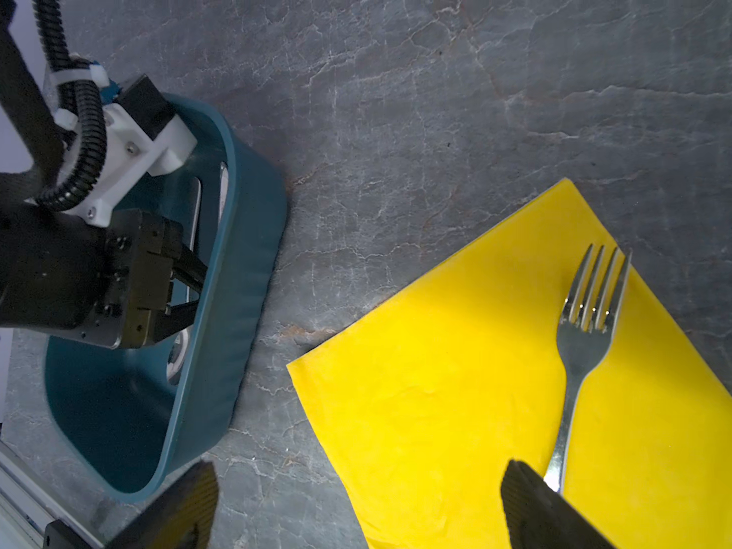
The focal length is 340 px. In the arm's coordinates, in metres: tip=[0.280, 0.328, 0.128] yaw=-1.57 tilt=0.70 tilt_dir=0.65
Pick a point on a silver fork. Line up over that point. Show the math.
Silver fork: pixel (588, 323)
Spot straight below the gripper: (443, 392)
Error right in the picture ≈ 0.071 m
Error up in the picture ≈ 0.038 m
Picture right, in the arm's axes = (cos(yaw), sin(yaw)) = (cos(-1.57), sin(-1.57)) = (0.001, -1.000)
Picture up, in the arm's axes = (-sin(yaw), cos(yaw)) = (1.000, 0.001)
Move = error right × picture right + error up × picture up = 0.071 × (0.001, -1.000) + 0.038 × (1.000, 0.001) = (0.038, -0.071) m
New position = tip + move = (0.280, 0.328) + (0.038, -0.071) = (0.318, 0.257) m
Length of the move = √(0.038² + (-0.071)²) = 0.081 m
Lined up already (within 0.02 m)? 0.081 ≥ 0.02, so no
